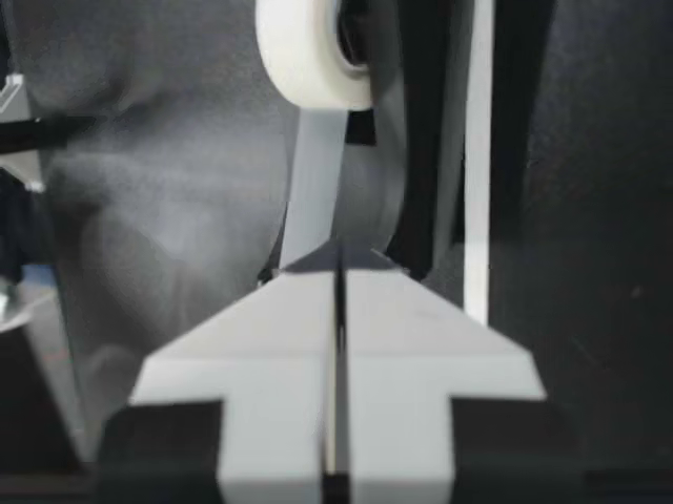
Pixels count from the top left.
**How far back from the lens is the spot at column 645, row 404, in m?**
Around 0.220 m

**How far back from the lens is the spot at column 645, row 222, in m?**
Around 0.202 m

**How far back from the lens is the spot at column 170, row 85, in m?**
Around 0.321 m

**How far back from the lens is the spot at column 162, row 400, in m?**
Around 0.064 m

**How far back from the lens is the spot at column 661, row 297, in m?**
Around 0.206 m

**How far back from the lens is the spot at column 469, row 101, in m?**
Around 0.226 m

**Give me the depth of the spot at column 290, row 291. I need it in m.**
Around 0.090 m

